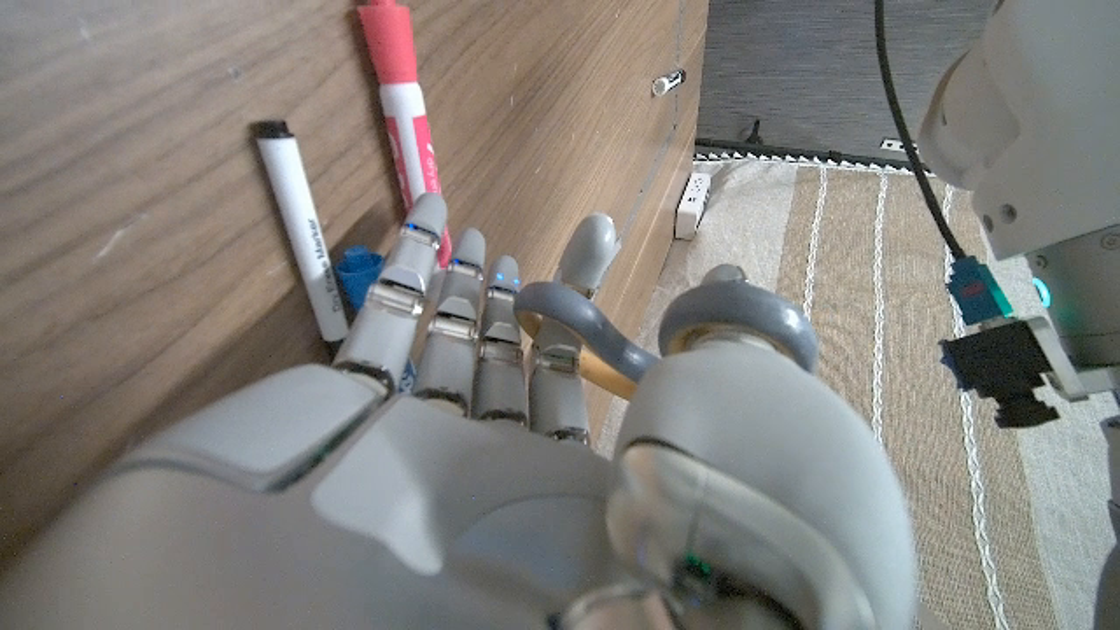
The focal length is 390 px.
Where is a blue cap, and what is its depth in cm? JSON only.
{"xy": [359, 268], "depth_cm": 16.4}
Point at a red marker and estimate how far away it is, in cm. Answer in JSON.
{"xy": [387, 23], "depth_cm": 14.5}
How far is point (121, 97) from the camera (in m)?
0.100
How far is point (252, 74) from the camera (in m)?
0.123
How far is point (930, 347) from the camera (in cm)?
62.0
